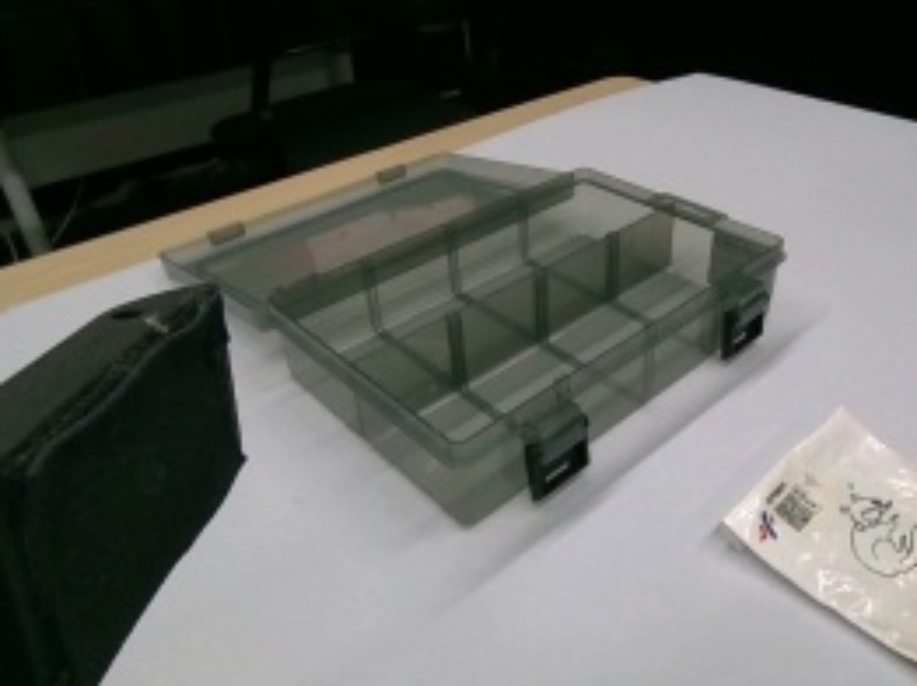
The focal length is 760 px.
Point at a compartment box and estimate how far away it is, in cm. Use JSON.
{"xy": [540, 288], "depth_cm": 33.9}
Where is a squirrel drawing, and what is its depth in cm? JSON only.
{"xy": [887, 547], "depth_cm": 24.9}
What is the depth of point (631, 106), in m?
0.643
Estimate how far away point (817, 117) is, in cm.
61.8
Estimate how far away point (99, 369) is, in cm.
7.1
